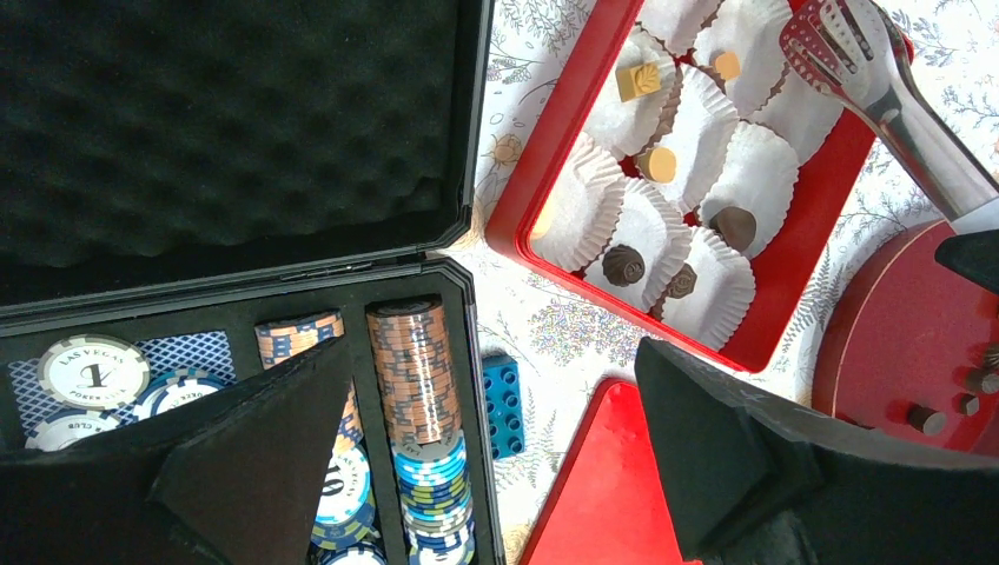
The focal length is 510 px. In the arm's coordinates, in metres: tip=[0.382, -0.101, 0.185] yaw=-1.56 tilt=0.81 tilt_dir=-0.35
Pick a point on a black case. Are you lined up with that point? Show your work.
Black case: pixel (240, 135)
Where the gripper would land, going straight down: (416, 296)
Gap right in the image ≈ -0.075 m
Gap up in the image ≈ 0.072 m
Image right, in the arm's axes = (cos(yaw), sin(yaw)) = (cos(-1.56), sin(-1.56)) = (0.011, -1.000)
Image up, in the arm's axes = (-sin(yaw), cos(yaw)) = (1.000, 0.011)
Move = gap right × image right + gap up × image up = -0.075 × (0.011, -1.000) + 0.072 × (1.000, 0.011) = (0.071, 0.076) m
Goal = tip + move = (0.382, -0.101) + (0.071, 0.076) = (0.453, -0.025) m
Distance to move = √(0.071² + 0.076²) = 0.104 m
Lined up (within 0.02 m)? 0.104 ≥ 0.02, so no
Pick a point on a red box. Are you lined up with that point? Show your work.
Red box: pixel (785, 264)
Where the gripper would land, going straight down: (416, 296)
Gap right in the image ≈ 0.263 m
Gap up in the image ≈ 0.009 m
Image right, in the arm's axes = (cos(yaw), sin(yaw)) = (cos(-1.56), sin(-1.56)) = (0.011, -1.000)
Image up, in the arm's axes = (-sin(yaw), cos(yaw)) = (1.000, 0.011)
Move = gap right × image right + gap up × image up = 0.263 × (0.011, -1.000) + 0.009 × (1.000, 0.011) = (0.012, -0.263) m
Goal = tip + move = (0.382, -0.101) + (0.012, -0.263) = (0.394, -0.364) m
Distance to move = √(0.012² + (-0.263)²) = 0.263 m
Lined up (within 0.02 m)? 0.263 ≥ 0.02, so no
